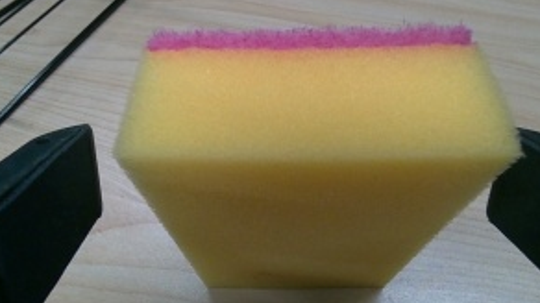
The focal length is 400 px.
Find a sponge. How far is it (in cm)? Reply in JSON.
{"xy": [313, 139], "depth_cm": 7.0}
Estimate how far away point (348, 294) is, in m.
0.15
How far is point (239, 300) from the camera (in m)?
0.15
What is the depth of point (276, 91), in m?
0.07
